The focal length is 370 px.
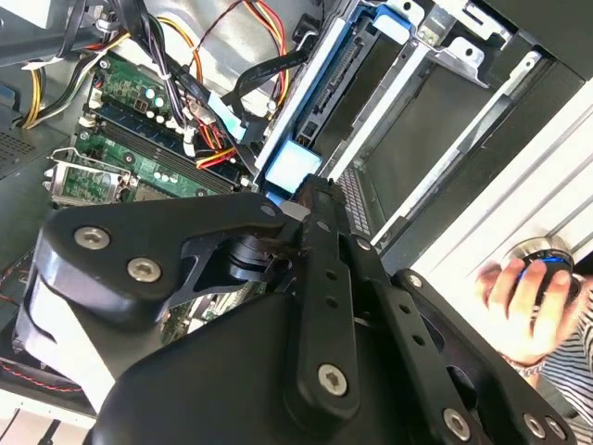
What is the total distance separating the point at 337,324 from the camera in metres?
0.076

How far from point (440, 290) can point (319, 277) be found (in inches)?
16.05

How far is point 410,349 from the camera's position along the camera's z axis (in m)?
0.078

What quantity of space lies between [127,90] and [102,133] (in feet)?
0.155

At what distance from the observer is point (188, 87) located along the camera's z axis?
0.268m

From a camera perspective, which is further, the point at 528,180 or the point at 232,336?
the point at 528,180

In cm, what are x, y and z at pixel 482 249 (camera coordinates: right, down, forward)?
(21.4, 3.3, 41.8)

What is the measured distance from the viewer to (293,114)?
19.6 cm

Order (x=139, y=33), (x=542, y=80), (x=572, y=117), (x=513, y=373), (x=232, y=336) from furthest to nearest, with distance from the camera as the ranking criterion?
(x=572, y=117) → (x=139, y=33) → (x=542, y=80) → (x=513, y=373) → (x=232, y=336)

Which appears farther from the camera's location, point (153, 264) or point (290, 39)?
point (290, 39)

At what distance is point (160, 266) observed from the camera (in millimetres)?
73

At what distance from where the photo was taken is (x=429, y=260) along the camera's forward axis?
42.7 cm

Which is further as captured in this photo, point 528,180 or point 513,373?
point 528,180

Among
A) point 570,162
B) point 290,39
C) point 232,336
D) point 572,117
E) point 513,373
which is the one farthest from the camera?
point 570,162

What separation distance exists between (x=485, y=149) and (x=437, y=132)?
0.073m

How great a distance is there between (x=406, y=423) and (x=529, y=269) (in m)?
0.390

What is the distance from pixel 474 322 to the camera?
473mm

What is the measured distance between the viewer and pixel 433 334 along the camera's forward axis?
10.6 cm

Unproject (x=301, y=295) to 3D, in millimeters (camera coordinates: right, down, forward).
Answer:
(2, 17, 82)

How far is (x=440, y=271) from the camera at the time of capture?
43.4 centimetres

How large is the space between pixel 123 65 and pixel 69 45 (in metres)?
0.076

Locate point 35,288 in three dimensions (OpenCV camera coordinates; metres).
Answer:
(-0.049, 0.013, 0.069)

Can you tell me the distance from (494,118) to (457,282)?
314mm
